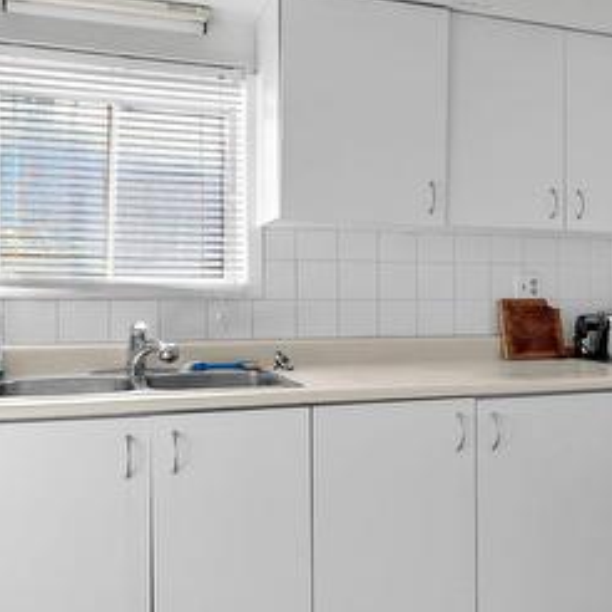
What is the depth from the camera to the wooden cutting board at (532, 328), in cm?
272.7
